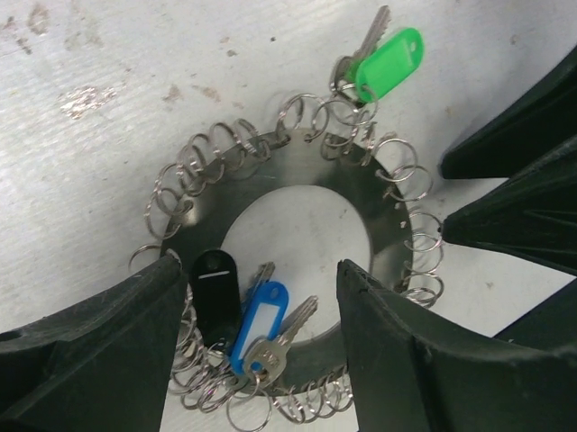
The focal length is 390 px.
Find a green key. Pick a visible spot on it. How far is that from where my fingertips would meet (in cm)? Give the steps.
Where the fingertips would meet: pixel (257, 265), depth ≈ 14.9 cm
Green key: pixel (389, 67), depth ≈ 19.6 cm
Forward = object depth − fingertip depth = 19.6 − 14.9 = 4.7 cm
Right of the fingertips ≈ 6.5 cm
Down from the fingertips ≈ -9.5 cm
Distance = √(forward² + right² + down²) = √(4.7² + 6.5² + (-9.5)²) = 12.4 cm
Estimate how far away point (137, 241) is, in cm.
17.4
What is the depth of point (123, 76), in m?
0.161
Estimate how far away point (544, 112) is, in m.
0.182
